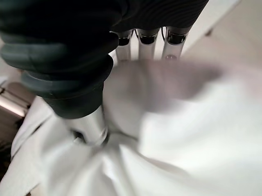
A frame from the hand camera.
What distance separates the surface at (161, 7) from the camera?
Around 6.4 cm.

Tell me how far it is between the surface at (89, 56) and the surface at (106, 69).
Looks like 1.1 cm.

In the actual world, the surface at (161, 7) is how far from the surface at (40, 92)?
Estimated: 8.3 cm.

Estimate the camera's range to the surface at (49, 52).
About 6.9 cm from the camera.

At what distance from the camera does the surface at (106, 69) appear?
It's 7.1 cm away.

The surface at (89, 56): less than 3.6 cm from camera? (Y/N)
N

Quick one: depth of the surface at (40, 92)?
Roughly 8.1 cm from the viewpoint.

